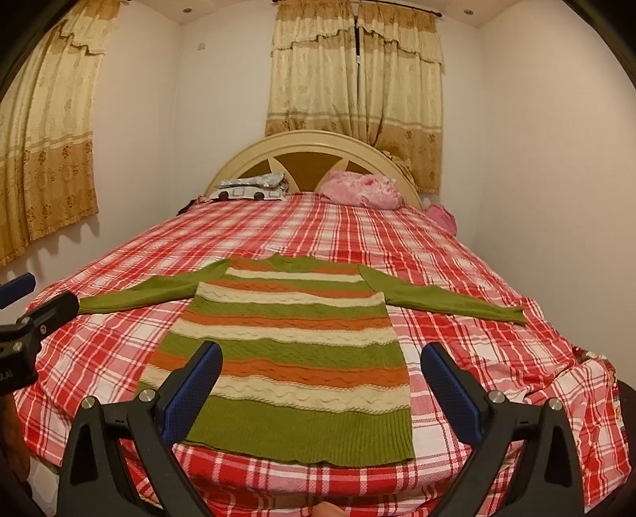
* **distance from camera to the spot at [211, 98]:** 1.644 m.
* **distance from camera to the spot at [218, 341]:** 0.370 m.
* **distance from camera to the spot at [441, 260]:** 0.746 m.
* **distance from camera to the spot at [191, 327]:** 0.397 m.
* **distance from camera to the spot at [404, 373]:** 0.318 m.
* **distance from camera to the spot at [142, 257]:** 0.693 m.
